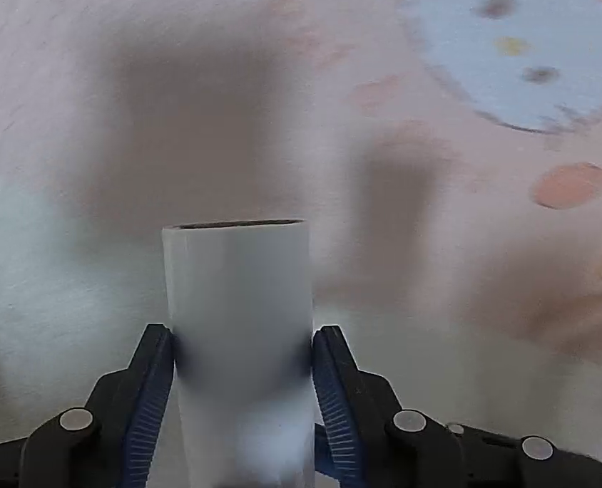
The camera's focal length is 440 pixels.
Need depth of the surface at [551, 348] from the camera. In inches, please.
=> 19.1
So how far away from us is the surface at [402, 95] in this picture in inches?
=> 8.9
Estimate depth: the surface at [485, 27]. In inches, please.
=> 7.3
